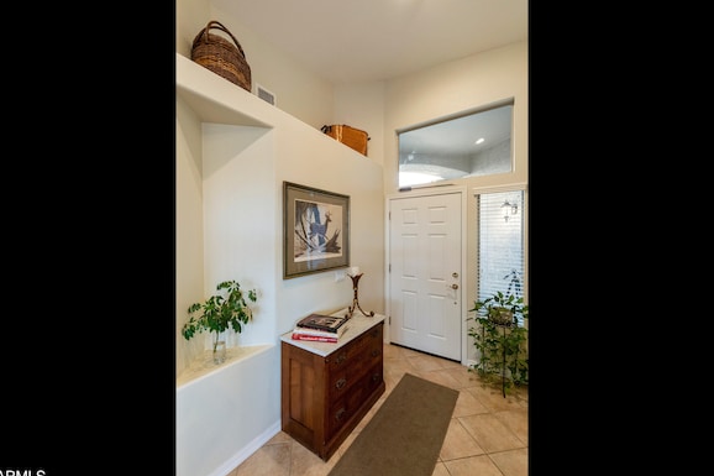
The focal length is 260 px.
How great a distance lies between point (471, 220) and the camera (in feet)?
8.36

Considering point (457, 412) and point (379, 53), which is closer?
point (457, 412)

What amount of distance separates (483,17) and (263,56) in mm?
1907

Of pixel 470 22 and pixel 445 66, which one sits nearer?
pixel 470 22

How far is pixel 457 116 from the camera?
8.77 feet

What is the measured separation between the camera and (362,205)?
263 centimetres

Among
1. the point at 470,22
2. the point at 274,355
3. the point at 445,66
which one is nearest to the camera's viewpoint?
the point at 274,355

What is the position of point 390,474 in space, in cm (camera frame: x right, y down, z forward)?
(19, 132, 144)

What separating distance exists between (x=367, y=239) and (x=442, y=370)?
148cm

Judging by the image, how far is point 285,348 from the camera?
1.70 metres

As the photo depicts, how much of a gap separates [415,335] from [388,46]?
296cm

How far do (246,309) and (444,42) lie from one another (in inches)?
113

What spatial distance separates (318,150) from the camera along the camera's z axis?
2070 millimetres

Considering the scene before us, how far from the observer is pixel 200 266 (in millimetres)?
1639

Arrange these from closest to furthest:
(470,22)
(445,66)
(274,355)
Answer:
(274,355) < (470,22) < (445,66)

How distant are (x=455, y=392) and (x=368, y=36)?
3.21 meters

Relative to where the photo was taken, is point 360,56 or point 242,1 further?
point 360,56

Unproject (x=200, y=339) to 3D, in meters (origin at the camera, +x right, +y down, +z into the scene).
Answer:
(-0.99, 0.64, 1.60)

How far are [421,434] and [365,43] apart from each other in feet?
10.6

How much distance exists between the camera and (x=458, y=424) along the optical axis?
1.83 meters

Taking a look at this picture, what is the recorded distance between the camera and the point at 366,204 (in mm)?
2688

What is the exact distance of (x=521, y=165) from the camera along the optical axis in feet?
7.62

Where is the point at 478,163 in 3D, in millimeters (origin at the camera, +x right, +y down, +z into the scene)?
(1216, -742, 2574)
